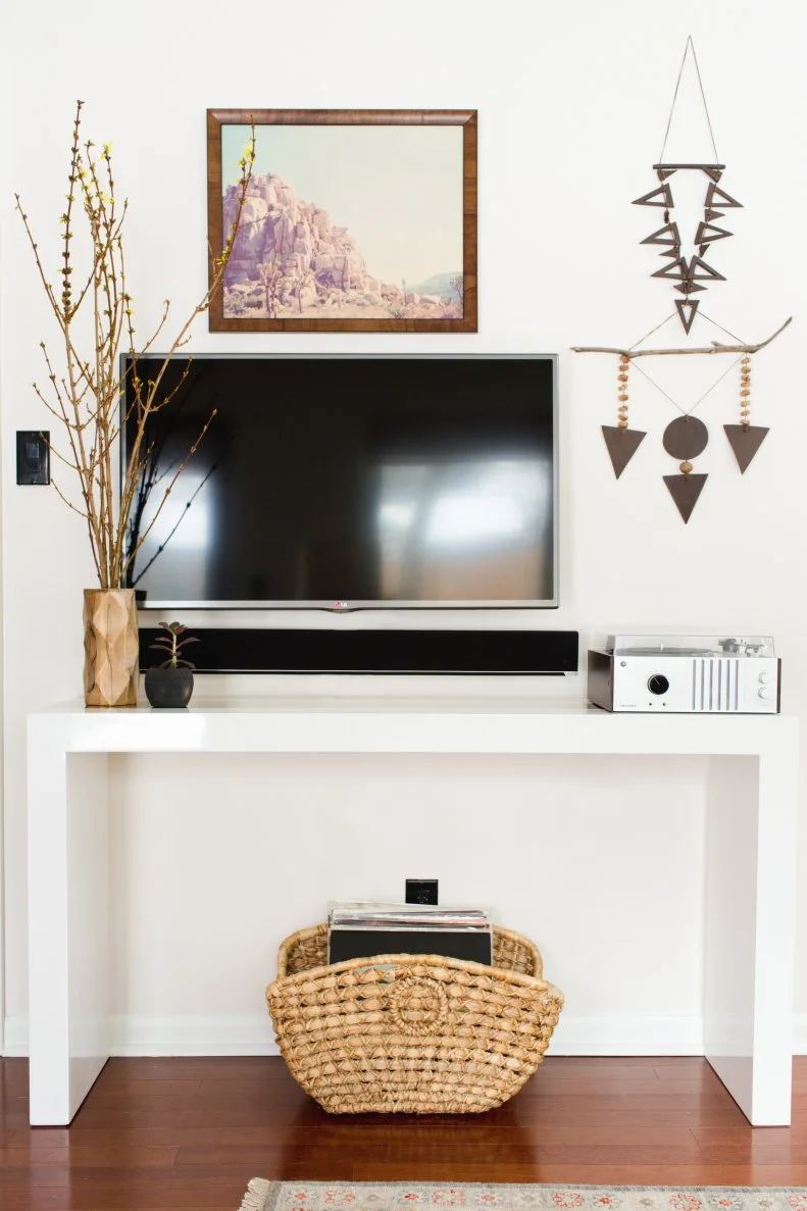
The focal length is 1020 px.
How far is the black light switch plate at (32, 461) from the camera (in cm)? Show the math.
Edge pixels: (33, 430), (32, 485)
Real size ≈ 13.5 cm
Size in pixels = √((33 − 32)² + (485 − 430)²) = 55 px
Distance from the camera = focal length × real size ÷ size in pixels = 1020 × 13.5 ÷ 55 = 250.4 cm
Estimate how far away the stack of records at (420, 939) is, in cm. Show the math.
Edge pixels: (327, 934), (492, 936)
Real size ≈ 36.3 cm
Size in pixels = √((492 − 327)² + (936 − 934)²) = 165 px
Distance from the camera = focal length × real size ÷ size in pixels = 1020 × 36.3 ÷ 165 = 224.4 cm
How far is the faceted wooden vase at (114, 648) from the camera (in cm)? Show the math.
Edge pixels: (110, 589), (111, 708)
Real size ≈ 26.5 cm
Size in pixels = √((111 − 110)² + (708 − 589)²) = 119 px
Distance from the camera = focal length × real size ÷ size in pixels = 1020 × 26.5 ÷ 119 = 227.1 cm
